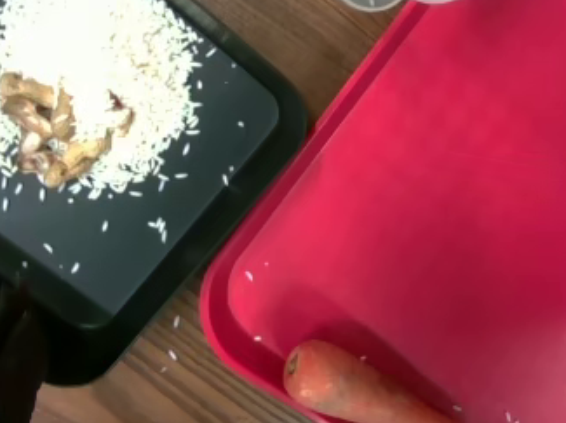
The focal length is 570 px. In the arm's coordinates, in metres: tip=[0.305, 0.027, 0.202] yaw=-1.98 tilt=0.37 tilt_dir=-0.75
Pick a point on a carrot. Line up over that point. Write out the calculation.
Carrot: pixel (333, 383)
Going straight down, the gripper lands at: (259, 150)
Gap right in the picture ≈ 0.036 m
Gap up in the picture ≈ -0.119 m
Picture right, in the arm's axes = (cos(yaw), sin(yaw)) = (cos(-1.98), sin(-1.98)) = (-0.398, -0.917)
Picture up, in the arm's axes = (-sin(yaw), cos(yaw)) = (0.917, -0.398)
Move = gap right × picture right + gap up × picture up = 0.036 × (-0.398, -0.917) + (-0.119) × (0.917, -0.398) = (-0.123, 0.014) m
Target = tip + move = (0.305, 0.027) + (-0.123, 0.014) = (0.182, 0.041) m
Length of the move = √((-0.123)² + 0.014²) = 0.124 m
Lined up already (within 0.02 m)? 0.124 ≥ 0.02, so no
